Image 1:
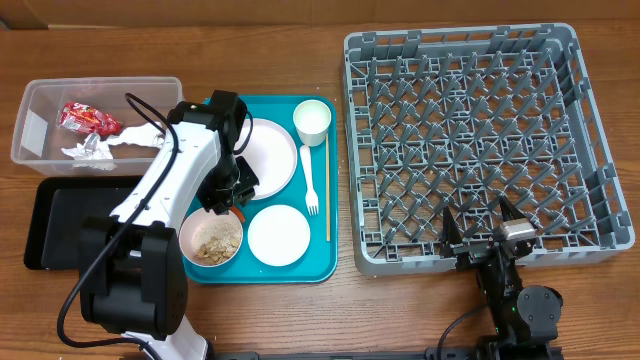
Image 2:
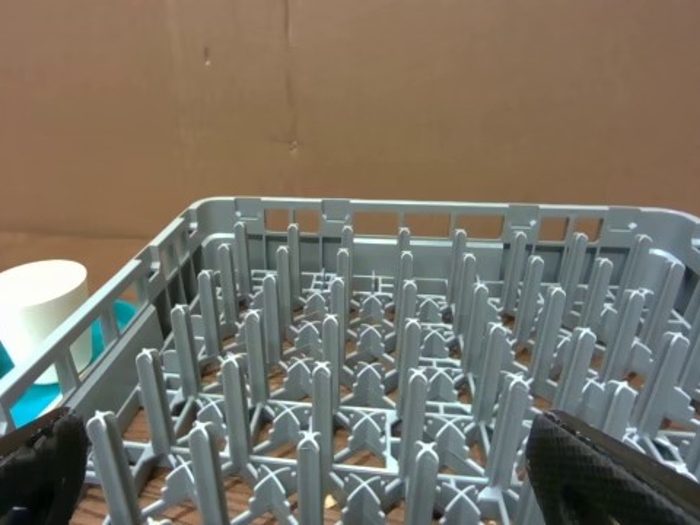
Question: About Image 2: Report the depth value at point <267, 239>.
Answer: 0.503m

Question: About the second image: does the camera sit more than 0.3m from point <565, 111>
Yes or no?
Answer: Yes

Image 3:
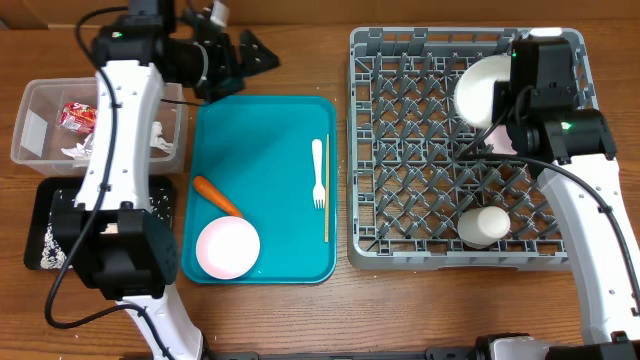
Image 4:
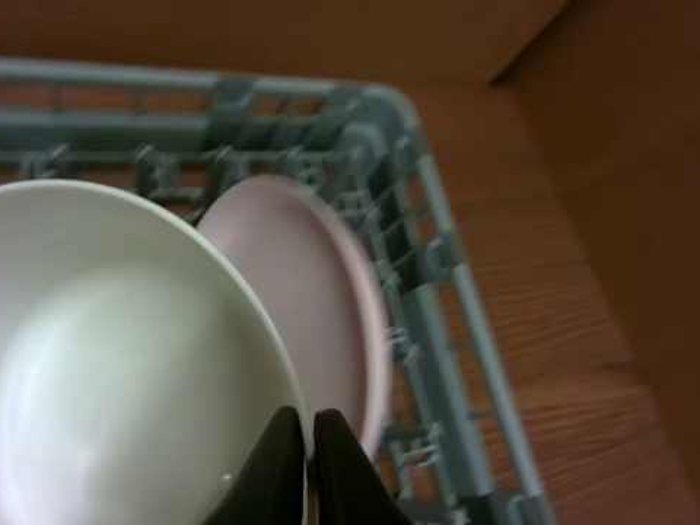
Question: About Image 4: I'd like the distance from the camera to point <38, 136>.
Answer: 0.302m

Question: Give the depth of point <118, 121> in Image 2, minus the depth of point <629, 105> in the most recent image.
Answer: 0.079m

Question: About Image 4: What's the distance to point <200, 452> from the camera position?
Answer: 0.126m

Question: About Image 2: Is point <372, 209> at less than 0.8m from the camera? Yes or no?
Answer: Yes

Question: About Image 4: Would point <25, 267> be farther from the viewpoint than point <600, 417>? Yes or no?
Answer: No

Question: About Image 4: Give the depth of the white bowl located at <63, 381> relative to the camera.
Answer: 0.127m

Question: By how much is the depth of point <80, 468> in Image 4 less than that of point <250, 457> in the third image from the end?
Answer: 0.175m

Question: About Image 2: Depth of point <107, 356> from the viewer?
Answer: 0.320m

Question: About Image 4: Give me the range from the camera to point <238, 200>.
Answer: 0.264m

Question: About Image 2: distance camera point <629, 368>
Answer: 0.413m

